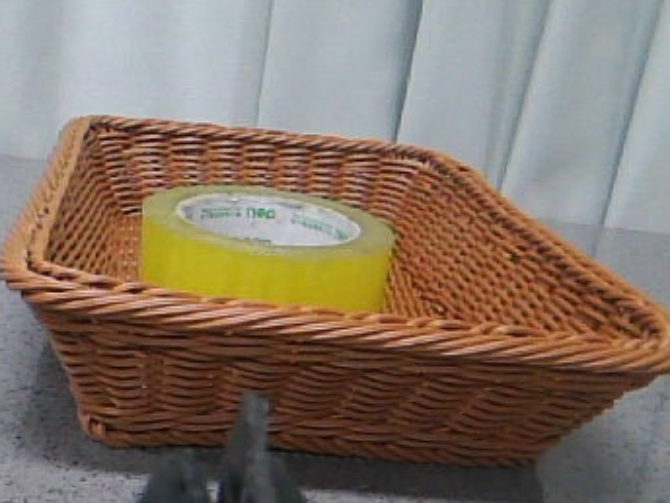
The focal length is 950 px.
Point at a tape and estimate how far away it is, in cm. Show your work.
Location: (186, 236)
Opposite edges: (143, 231), (389, 258)
Size in the image = sqrt((389 - 143)^2 + (258 - 231)^2) = 247 px
Real size: about 10.3 cm
Depth = focal length * real size / size in the image = 950 * 10.3 / 247 = 39.6 cm
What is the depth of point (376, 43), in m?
0.753
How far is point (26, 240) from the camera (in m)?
0.337
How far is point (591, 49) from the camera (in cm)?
76.9
